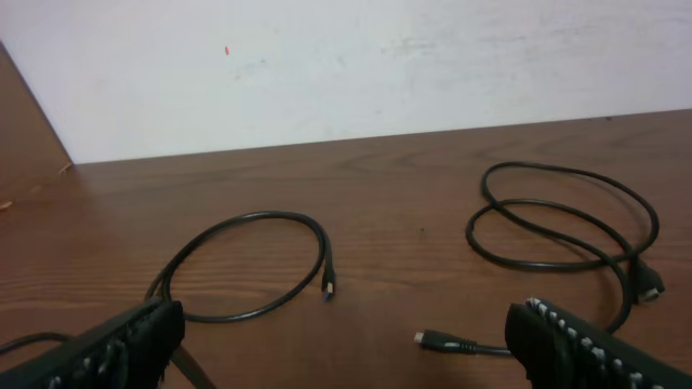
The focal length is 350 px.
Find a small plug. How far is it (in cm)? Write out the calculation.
Pixel: (436, 340)
Opposite edges: (415, 336), (475, 351)
Size in the image = sqrt((475 - 415)**2 + (351 - 336)**2) = 62 px
Physical size ~ 4.5 cm
Distance = focal length * physical size / size in the image = 350 * 4.5 / 62 = 25.4 cm
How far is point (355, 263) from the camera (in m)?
0.36
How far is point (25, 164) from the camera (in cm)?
57.7
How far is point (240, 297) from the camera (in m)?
0.34
